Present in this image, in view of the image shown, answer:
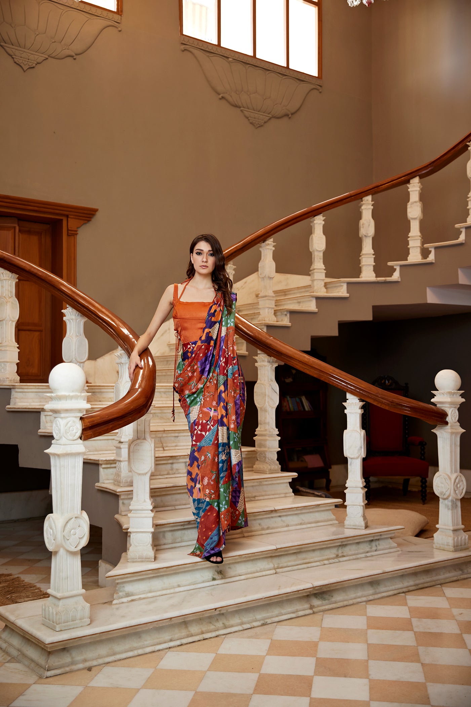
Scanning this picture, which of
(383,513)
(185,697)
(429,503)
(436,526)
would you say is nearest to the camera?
(185,697)

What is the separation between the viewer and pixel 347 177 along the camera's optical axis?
26.5 feet

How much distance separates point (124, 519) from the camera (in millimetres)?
3254

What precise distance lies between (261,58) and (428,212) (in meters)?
2.50

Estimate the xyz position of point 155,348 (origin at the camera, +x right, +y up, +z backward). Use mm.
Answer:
(-751, 43, -6395)

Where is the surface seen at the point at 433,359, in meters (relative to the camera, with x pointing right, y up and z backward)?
(2.20, -0.07, -7.58)

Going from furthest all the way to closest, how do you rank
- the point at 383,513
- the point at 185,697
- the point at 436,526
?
the point at 383,513 → the point at 436,526 → the point at 185,697

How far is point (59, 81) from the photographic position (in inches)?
235

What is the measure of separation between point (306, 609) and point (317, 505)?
804 mm

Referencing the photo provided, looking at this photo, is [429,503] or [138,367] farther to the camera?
[429,503]

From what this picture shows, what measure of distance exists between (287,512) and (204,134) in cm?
446

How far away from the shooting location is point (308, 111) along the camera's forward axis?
778 cm

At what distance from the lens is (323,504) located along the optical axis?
12.6 feet

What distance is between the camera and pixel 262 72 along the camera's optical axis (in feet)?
24.2

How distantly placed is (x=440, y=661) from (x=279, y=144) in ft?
19.8

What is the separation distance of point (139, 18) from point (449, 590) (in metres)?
5.64

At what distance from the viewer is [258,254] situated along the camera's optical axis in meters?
7.25

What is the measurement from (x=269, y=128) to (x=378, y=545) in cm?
511

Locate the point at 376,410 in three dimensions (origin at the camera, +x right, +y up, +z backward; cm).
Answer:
(143, -58, -692)

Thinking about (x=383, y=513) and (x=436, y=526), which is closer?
(x=436, y=526)

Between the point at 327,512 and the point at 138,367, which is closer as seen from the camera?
the point at 138,367

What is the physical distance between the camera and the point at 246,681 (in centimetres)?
239

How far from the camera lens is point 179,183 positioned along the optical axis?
6668 millimetres
